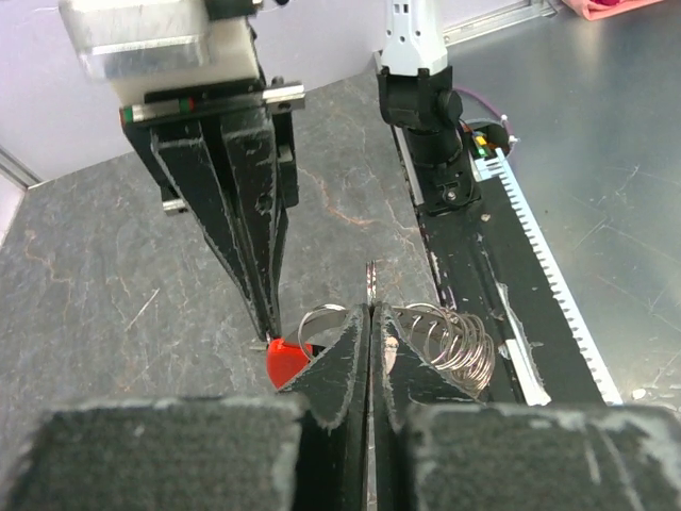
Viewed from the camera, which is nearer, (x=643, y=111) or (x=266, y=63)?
(x=643, y=111)

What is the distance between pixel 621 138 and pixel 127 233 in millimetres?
722

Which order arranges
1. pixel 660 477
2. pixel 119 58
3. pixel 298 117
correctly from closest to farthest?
pixel 660 477, pixel 119 58, pixel 298 117

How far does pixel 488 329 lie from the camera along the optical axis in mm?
466

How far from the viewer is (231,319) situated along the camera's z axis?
1.908ft

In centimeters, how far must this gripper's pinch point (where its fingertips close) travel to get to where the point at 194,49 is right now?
10.3

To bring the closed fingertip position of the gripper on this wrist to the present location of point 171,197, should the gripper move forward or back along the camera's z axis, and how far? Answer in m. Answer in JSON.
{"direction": "forward", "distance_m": 0.122}

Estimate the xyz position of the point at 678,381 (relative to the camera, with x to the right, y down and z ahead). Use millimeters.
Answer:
(298, 112, 380)

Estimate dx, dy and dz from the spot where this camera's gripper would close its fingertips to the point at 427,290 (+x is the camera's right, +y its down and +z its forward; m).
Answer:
(0.088, 0.020, 0.367)

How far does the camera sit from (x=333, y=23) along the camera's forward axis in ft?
2.543

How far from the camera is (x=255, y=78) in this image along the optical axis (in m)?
0.203

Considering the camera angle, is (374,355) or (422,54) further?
(422,54)

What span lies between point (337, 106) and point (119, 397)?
529 millimetres

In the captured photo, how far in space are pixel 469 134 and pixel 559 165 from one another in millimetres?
135

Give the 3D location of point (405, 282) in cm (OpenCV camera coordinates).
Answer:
(7.7, 3.1, 53.1)

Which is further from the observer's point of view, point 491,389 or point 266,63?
point 266,63

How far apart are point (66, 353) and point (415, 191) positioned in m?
0.513

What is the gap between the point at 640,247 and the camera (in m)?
0.458

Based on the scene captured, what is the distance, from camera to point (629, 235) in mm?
470

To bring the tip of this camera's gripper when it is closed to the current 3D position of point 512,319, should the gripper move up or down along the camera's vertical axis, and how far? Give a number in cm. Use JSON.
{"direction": "down", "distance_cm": 4.7}

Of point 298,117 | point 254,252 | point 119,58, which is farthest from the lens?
point 298,117

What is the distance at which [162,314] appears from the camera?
0.624 meters

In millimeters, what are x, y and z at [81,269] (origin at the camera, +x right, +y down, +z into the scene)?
(-395, 22, 733)

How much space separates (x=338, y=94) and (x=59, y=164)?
0.579 metres

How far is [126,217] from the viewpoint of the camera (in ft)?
2.532

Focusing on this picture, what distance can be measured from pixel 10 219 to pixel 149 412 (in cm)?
103.5

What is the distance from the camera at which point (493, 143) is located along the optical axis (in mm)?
607
